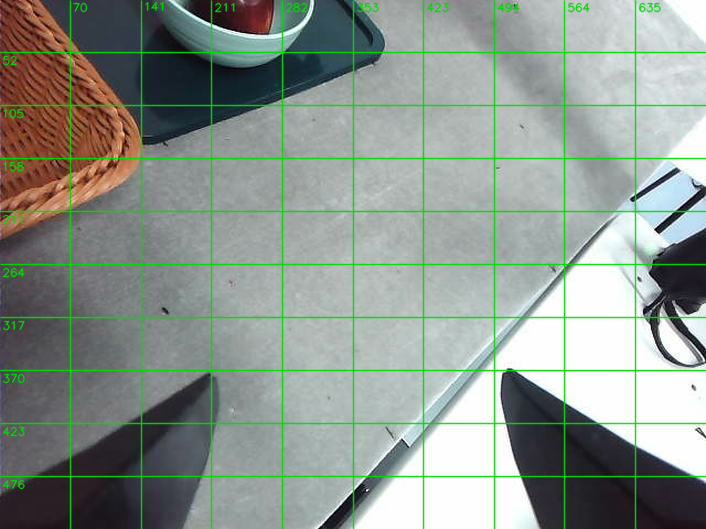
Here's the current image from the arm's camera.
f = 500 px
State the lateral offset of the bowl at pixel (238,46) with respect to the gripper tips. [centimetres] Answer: 8.4cm to the left
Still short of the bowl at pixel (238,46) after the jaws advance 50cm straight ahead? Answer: nope
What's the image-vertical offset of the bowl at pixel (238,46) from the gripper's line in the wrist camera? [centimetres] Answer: 9.1cm up
